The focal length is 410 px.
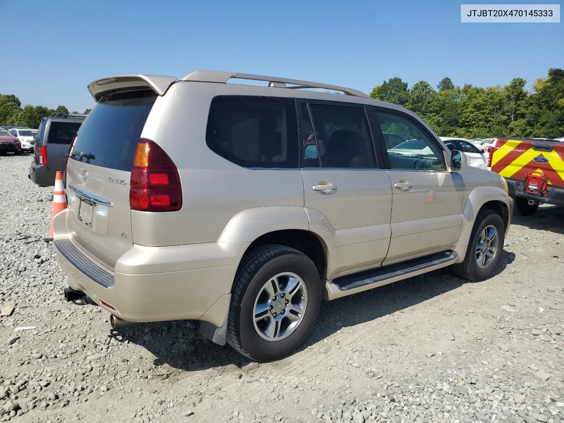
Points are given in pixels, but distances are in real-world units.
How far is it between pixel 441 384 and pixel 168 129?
2457mm

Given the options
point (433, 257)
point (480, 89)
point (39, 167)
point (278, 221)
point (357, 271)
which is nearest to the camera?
point (278, 221)

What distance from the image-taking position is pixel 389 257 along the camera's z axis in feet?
12.4

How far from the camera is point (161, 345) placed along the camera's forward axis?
328 cm

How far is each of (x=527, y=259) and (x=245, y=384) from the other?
4.79 metres

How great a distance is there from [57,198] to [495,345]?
16.7 ft

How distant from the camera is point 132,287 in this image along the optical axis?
2.42 m

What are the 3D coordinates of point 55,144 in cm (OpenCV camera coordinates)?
(-519, -153, 949)

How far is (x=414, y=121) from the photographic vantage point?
13.6 feet

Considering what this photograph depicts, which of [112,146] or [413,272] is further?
[413,272]

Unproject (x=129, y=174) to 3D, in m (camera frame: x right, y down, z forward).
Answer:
(-0.94, -0.23, 2.55)

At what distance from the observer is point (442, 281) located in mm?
4902

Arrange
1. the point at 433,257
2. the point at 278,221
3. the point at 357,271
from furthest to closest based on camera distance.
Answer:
the point at 433,257 → the point at 357,271 → the point at 278,221

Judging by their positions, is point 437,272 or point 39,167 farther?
point 39,167

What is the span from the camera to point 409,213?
3.81 metres

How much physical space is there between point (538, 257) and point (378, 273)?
3562 millimetres

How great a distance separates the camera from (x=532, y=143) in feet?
24.5

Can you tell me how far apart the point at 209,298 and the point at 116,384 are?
2.91 ft

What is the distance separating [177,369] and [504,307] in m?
3.19

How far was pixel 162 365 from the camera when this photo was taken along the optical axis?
3023mm

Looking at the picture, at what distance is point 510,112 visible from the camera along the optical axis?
192ft

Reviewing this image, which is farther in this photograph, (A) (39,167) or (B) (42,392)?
(A) (39,167)

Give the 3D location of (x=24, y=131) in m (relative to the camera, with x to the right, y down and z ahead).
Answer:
(-17.81, -5.56, 28.67)
